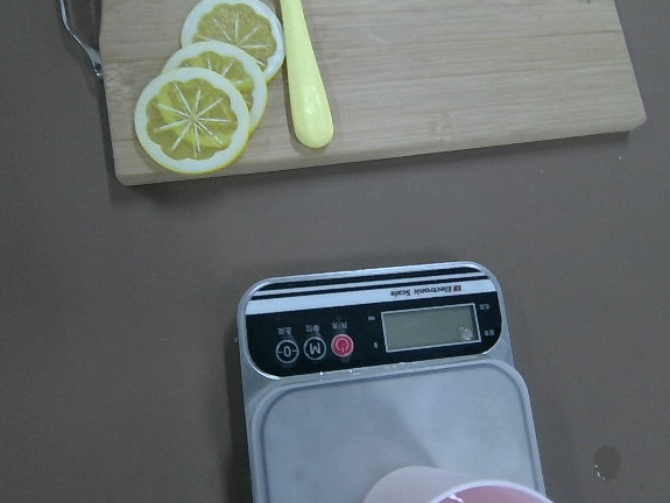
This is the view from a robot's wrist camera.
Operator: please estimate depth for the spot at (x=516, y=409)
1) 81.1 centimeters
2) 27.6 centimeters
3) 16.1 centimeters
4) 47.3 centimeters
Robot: 2)
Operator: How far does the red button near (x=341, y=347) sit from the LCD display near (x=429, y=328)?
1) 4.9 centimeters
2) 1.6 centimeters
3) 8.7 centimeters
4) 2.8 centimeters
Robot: 1)
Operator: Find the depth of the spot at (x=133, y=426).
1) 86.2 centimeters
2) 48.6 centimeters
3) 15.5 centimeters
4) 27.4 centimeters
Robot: 4)
